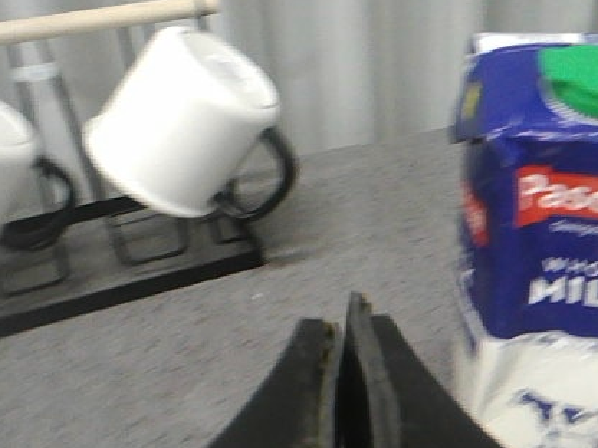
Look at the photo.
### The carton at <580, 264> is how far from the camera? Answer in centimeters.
22.9 cm

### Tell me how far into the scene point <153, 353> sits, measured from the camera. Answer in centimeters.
43.8 cm

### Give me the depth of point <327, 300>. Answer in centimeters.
46.8 cm

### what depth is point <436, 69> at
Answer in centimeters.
71.6 cm

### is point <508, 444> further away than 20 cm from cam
yes

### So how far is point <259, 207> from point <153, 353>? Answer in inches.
4.4 in

